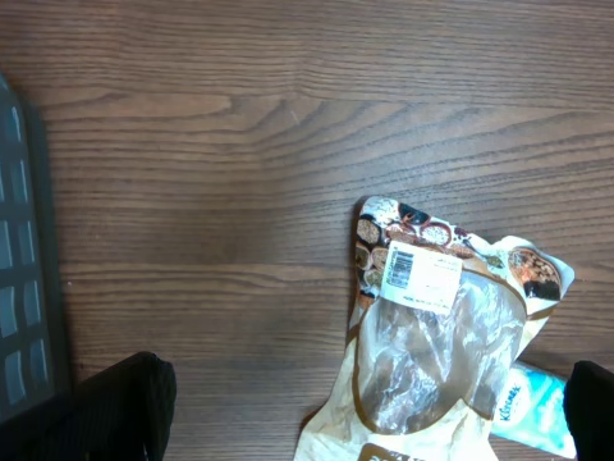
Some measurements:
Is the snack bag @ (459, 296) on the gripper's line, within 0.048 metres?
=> no
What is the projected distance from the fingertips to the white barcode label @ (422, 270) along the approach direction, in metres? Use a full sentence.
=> The approach-axis offset between the TCP and the white barcode label @ (422, 270) is 0.161 metres.
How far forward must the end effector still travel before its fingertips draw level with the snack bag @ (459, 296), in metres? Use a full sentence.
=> Looking down the gripper's axis, the fingertips are behind the snack bag @ (459, 296) by 0.155 metres.
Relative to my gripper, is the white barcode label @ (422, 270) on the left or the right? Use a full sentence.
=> With respect to the fingers, the white barcode label @ (422, 270) is located on the right.
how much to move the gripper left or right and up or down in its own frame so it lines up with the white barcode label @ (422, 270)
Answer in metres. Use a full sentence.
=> The sideways and vertical offset from the gripper's axis to the white barcode label @ (422, 270) is 0.036 metres to the right and 0.069 metres down.
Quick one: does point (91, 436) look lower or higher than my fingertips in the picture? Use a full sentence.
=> In the picture, point (91, 436) appears lower than the fingertips.
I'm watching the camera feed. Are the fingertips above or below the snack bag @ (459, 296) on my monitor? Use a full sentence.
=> In the 2D image, the fingertips are below the snack bag @ (459, 296).
